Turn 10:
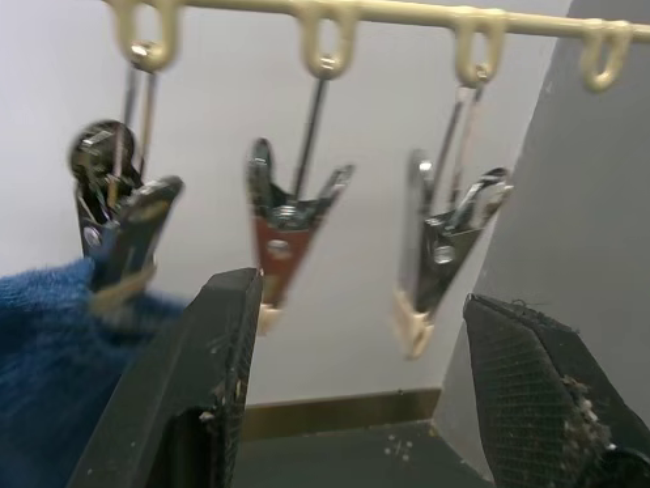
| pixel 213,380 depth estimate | 6.7 cm |
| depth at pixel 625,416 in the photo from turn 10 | 6.9 cm |
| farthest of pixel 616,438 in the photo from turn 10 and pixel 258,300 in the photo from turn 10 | pixel 258,300 in the photo from turn 10 |
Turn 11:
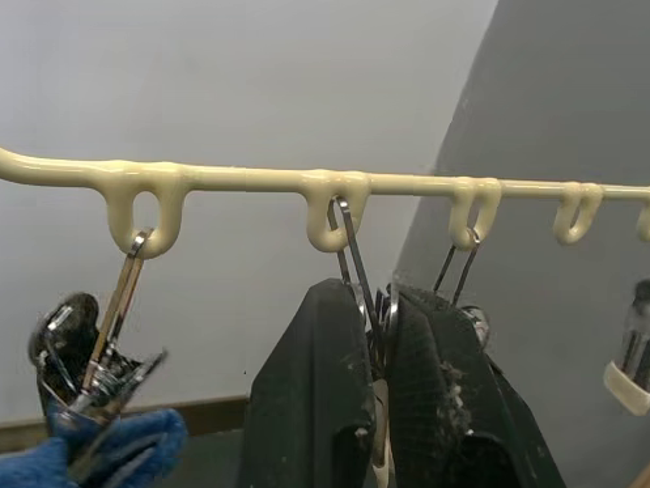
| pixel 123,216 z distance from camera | 11.3 cm |
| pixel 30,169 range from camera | 10.4 cm |
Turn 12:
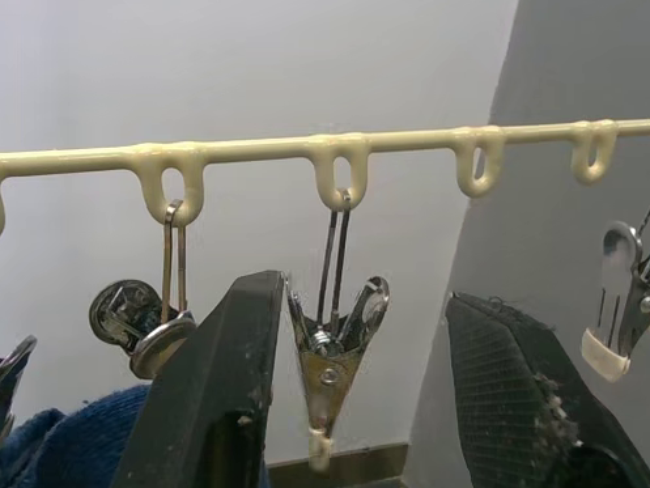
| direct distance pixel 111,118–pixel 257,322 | 48.5 cm |
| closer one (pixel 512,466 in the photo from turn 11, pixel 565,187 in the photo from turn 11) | pixel 512,466 in the photo from turn 11 |
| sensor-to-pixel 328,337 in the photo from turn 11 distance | 7.6 cm |
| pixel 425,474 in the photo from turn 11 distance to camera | 6.6 cm |
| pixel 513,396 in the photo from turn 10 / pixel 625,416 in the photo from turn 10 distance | 1.6 cm |
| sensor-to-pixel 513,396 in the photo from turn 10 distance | 8.0 cm |
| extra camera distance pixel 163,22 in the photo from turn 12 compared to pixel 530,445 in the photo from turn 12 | 43.3 cm |
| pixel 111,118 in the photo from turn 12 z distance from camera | 50.3 cm |
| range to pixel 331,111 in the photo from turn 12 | 59.0 cm |
